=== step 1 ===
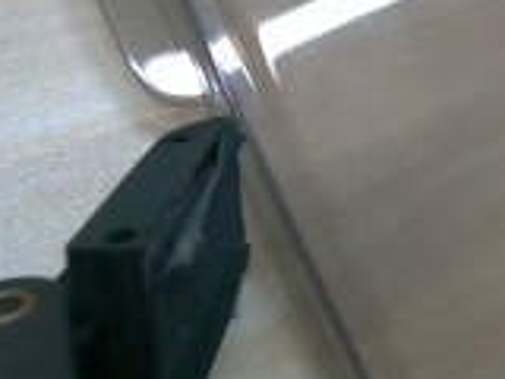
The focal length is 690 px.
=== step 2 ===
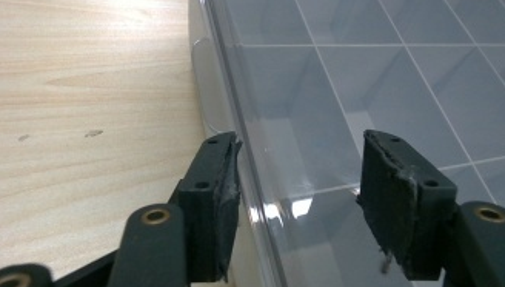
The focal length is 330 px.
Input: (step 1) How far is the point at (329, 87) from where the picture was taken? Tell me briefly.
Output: 127 millimetres or so.
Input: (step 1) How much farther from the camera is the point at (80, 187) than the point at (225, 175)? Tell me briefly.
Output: Roughly 25 millimetres farther from the camera.
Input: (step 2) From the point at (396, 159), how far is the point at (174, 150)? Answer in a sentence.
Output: It's about 138 millimetres.
